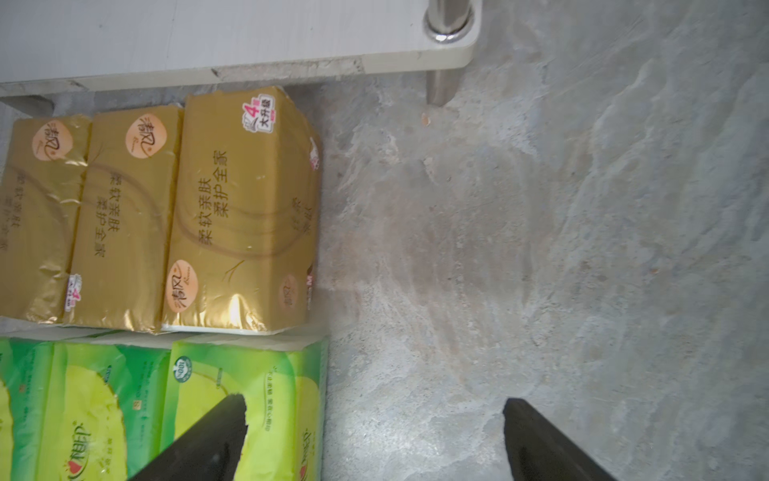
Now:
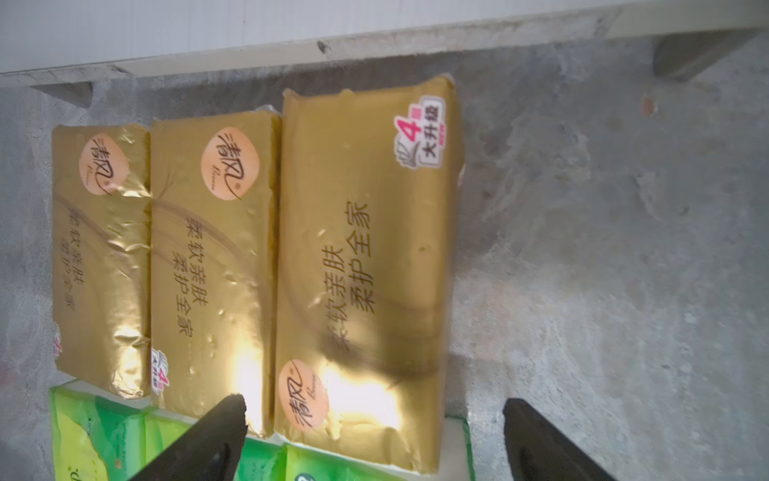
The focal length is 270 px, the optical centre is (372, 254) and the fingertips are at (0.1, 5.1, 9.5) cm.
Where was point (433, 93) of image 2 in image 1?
[266, 93]
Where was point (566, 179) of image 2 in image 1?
[385, 163]
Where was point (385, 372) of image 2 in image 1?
[234, 255]
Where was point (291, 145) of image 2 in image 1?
[186, 123]
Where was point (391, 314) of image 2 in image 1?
[238, 217]
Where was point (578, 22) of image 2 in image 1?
[345, 63]
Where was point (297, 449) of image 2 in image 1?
[179, 340]
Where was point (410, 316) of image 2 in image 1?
[252, 218]
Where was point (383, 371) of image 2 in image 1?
[233, 255]
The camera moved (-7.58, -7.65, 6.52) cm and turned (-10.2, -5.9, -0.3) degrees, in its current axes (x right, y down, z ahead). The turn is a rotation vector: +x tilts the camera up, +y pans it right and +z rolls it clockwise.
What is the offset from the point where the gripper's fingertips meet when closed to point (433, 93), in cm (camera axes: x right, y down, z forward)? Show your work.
In image 1: (266, 93)
Lens distortion: small
With the camera's turn undone = (266, 93) rotated by (10.2, 5.9, 0.3) degrees = (286, 27)
Disparity in x = 286 - 433 = -147 px
Pixels from centre = 286 - 372 = -86 px
Depth = (focal length * move right - pixels from centre * move ahead) / disparity = (270 * (-7.58) - (-86) * 6.52) / (-147) = (-2046.6 - (-560.72)) / (-147) = -1485.88 / (-147) = 10.1 cm
Right of the camera ~ 2.3 cm
Down from the camera ~ -5.6 cm
Offset = (right, down, depth) - fingertips = (2.3, -5.6, 10.1) - (0.1, 5.1, 9.5) = (2.2, -10.7, 0.6) cm
Would the fingertips close on that exact spot? no
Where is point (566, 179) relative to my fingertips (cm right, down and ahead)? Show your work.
In image 1: (385, 163)
Lens distortion: small
With the camera's turn undone = (385, 163) rotated by (10.2, 5.9, 0.3) degrees = (416, 104)
Disparity in x = 416 - 566 = -150 px
Pixels from centre = 416 - 372 = 44 px
Depth = (focal length * move right - pixels from centre * move ahead) / disparity = (270 * (-7.58) - 44 * 6.52) / (-150) = (-2046.6 - 286.88) / (-150) = -2333.48 / (-150) = 15.6 cm
Right of the camera ~ 11.3 cm
Down from the camera ~ -4.0 cm
Offset = (right, down, depth) - fingertips = (11.3, -4.0, 15.6) - (0.1, 5.1, 9.5) = (11.2, -9.1, 6.1) cm
Would the fingertips close on that exact spot? no
